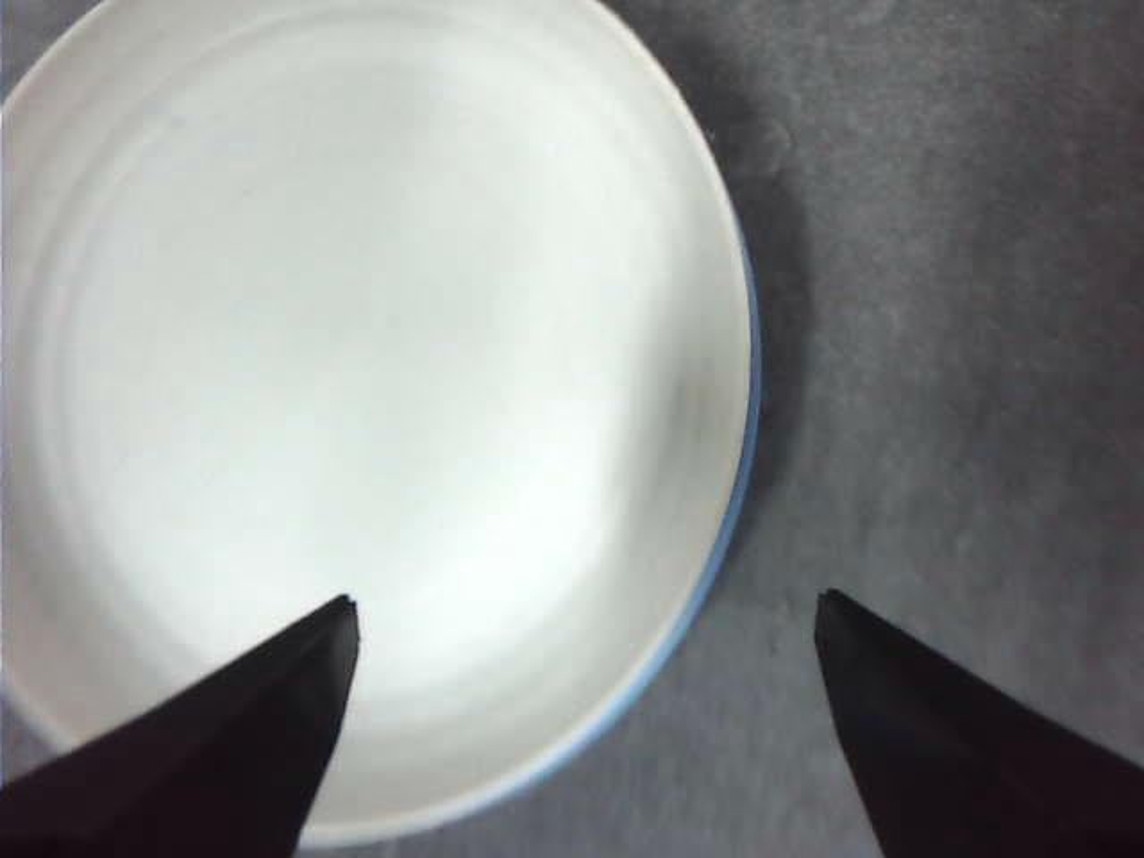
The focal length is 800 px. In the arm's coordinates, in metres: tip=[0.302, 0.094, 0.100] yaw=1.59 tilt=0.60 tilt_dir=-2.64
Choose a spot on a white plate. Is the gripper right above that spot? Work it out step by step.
White plate: pixel (379, 313)
Spot straight below the gripper: (655, 603)
Gap right in the image ≈ -0.078 m
Gap up in the image ≈ 0.072 m
Image right, in the arm's axes = (cos(yaw), sin(yaw)) = (cos(1.59), sin(1.59)) = (-0.019, 1.000)
Image up, in the arm's axes = (-sin(yaw), cos(yaw)) = (-1.000, -0.019)
Move = gap right · image right + gap up · image up = -0.078 · (-0.019, 1.000) + 0.072 · (-1.000, -0.019) = (-0.071, -0.079) m
Target = tip + move = (0.302, 0.094) + (-0.071, -0.079) = (0.231, 0.015) m
Distance to move = √((-0.071)² + (-0.079)²) = 0.106 m
Lined up (within 0.02 m)? 0.106 ≥ 0.02, so no
